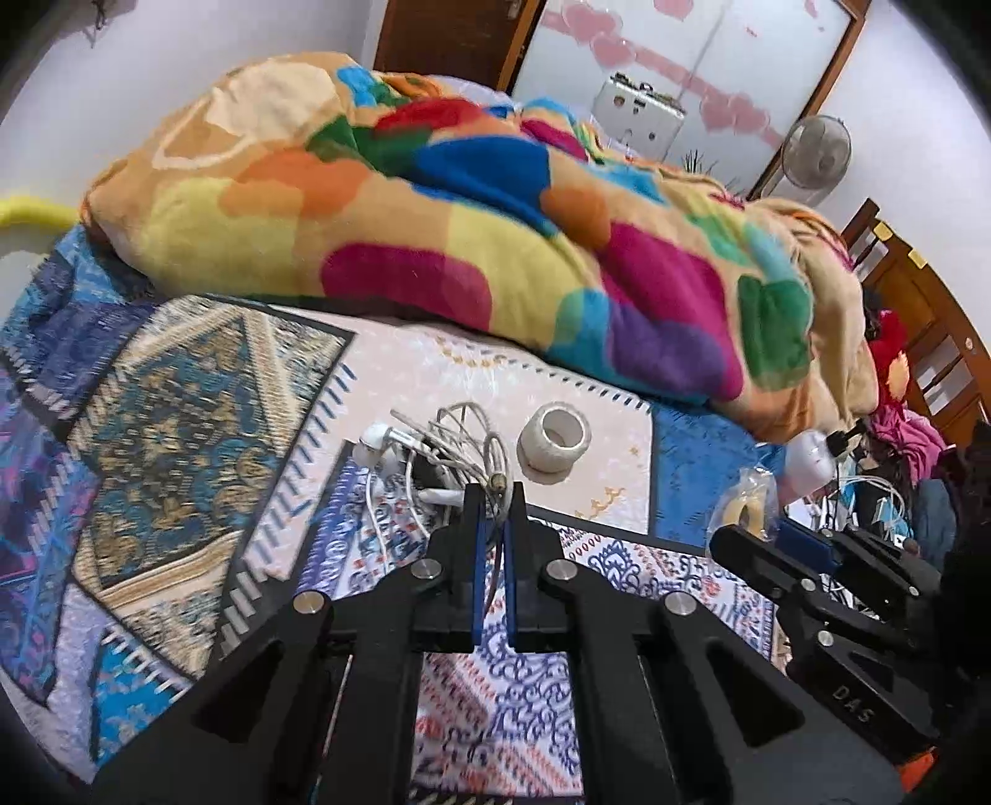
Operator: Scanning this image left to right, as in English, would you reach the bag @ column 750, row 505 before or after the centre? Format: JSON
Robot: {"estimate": "after"}
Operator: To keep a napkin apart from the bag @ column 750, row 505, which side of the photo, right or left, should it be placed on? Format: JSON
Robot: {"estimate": "left"}
